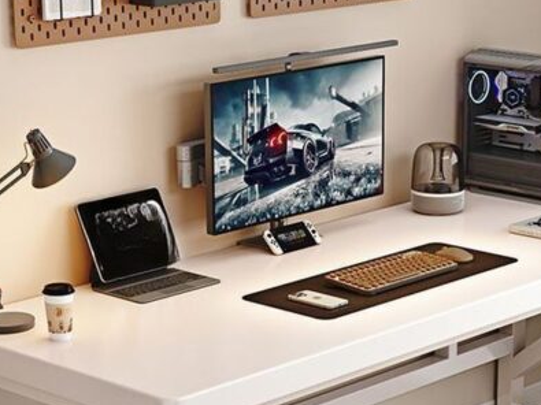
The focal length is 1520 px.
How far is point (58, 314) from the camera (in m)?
3.078
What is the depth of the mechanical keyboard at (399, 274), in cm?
354.5
